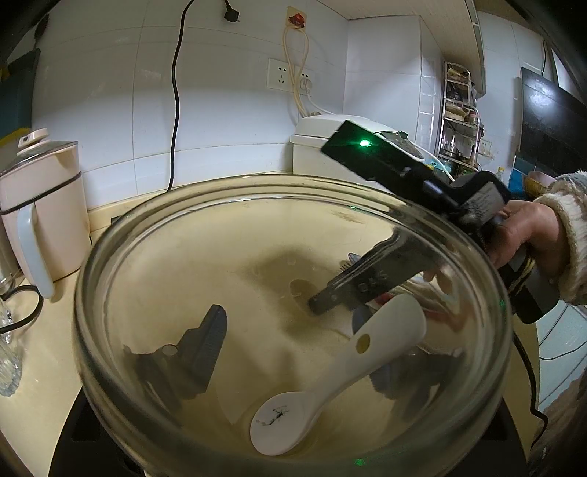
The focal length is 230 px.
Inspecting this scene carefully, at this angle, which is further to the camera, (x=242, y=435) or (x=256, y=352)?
(x=256, y=352)

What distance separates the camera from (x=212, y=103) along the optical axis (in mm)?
397

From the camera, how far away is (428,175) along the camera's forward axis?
0.329 feet

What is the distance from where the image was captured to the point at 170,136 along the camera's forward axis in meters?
0.376

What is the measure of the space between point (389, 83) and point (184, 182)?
2.145ft

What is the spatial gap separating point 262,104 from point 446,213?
52.7 centimetres

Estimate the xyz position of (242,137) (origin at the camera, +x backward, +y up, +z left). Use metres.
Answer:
(-0.489, 0.267, 0.107)

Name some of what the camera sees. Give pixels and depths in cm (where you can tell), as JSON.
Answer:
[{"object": "white rice cooker", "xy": [310, 156], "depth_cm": 49.0}, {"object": "white rice paddle", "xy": [341, 371]}, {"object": "clear glass bowl", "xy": [109, 257]}]

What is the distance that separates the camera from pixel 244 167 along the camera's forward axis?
0.533 metres

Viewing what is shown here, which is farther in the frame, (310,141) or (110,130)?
(310,141)

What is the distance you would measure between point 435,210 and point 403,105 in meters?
0.628

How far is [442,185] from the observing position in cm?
9.5

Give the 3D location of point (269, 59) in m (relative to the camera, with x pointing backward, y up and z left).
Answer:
(-0.415, 0.470, 0.044)

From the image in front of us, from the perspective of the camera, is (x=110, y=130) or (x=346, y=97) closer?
(x=110, y=130)

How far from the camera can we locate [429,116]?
54.9 cm

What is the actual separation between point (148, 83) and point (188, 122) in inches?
5.23

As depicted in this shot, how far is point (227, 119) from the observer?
44.2 cm

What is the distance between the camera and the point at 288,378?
0.157 metres
